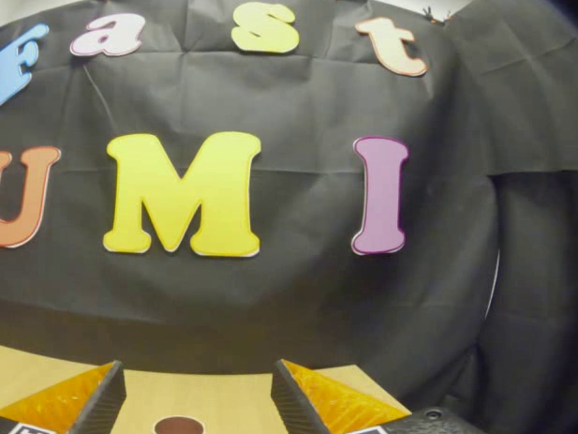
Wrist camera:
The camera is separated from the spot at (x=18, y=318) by 50 cm.
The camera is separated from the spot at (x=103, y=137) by 61 cm.
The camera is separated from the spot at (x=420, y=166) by 74 cm.
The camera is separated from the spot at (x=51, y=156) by 58 cm.
